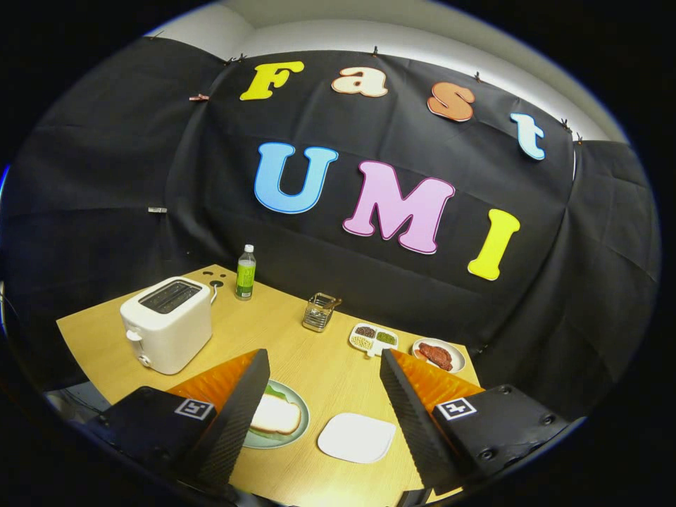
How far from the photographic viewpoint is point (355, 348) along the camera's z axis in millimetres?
587

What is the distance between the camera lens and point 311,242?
2.777ft

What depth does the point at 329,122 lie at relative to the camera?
74.8 centimetres

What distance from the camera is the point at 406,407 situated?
3.15 inches

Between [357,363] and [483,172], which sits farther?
[483,172]

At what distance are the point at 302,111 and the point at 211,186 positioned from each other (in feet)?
1.787

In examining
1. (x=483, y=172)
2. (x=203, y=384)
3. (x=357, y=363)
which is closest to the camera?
(x=203, y=384)

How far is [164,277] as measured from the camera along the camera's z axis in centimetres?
96.5

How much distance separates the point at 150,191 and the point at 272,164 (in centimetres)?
62.9

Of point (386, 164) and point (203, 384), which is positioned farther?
point (386, 164)

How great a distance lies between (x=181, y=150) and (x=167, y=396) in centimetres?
125.0

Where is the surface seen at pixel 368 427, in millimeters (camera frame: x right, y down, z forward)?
(62, 371, 310)

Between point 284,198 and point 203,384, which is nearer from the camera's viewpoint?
point 203,384

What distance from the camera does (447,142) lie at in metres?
0.675

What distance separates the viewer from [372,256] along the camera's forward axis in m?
0.810

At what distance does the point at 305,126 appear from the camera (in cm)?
76.8

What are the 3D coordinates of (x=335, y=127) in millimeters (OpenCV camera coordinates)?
(-5, -544, 749)

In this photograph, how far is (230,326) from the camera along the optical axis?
551mm

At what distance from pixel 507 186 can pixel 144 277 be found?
1651mm

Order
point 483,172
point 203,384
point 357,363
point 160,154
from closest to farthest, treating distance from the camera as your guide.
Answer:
1. point 203,384
2. point 357,363
3. point 483,172
4. point 160,154

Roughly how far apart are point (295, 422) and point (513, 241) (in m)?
0.923

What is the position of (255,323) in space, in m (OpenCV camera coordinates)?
(-0.232, 0.227, 0.598)

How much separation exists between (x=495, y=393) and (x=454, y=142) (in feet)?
2.898
